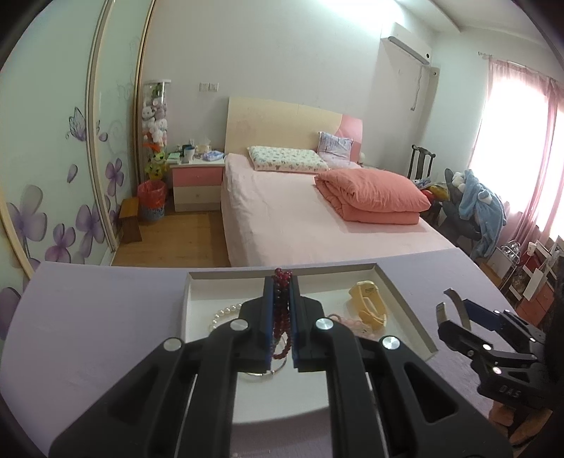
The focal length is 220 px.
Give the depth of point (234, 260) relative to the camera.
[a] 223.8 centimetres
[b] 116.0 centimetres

b

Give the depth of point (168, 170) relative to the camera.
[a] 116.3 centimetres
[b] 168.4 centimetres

b

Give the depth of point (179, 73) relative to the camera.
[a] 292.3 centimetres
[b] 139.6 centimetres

b

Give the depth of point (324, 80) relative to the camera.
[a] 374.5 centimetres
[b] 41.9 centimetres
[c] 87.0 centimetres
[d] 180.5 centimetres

d

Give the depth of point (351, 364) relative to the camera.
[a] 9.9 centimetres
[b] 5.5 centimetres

b

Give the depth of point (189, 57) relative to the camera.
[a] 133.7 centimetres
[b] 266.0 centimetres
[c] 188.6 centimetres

a

